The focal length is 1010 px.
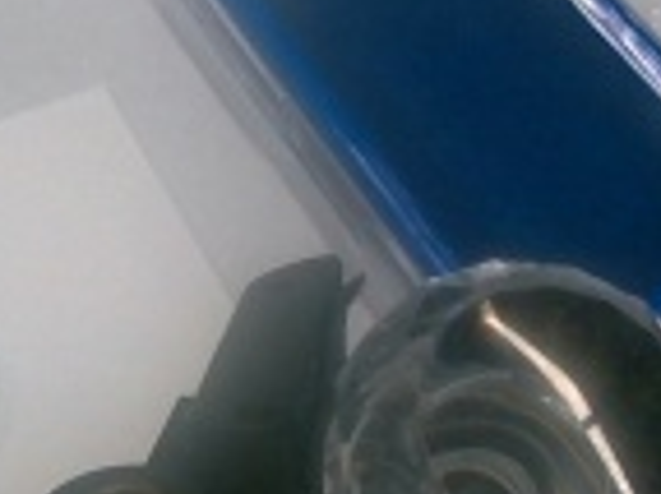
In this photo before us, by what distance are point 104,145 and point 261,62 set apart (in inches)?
1.50

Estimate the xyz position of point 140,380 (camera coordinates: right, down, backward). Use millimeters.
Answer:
(-35, 26, -193)

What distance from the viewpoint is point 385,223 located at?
202mm

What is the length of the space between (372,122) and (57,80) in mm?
71

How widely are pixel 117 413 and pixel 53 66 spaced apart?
8.6cm

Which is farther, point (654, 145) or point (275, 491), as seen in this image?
point (654, 145)

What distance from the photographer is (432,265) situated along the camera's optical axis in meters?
0.195

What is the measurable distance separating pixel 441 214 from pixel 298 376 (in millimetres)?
120

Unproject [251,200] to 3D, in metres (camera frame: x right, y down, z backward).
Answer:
(-0.016, -0.010, -0.217)

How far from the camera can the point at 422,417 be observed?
8.8 centimetres

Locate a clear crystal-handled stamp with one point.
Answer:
(524, 463)

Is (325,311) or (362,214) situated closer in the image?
(325,311)

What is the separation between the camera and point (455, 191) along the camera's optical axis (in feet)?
0.674

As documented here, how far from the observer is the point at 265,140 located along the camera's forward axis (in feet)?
0.741

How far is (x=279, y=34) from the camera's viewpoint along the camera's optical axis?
22.5 centimetres

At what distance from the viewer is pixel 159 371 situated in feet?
0.637

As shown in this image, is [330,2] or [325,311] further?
[330,2]

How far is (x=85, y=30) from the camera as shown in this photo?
9.40 inches
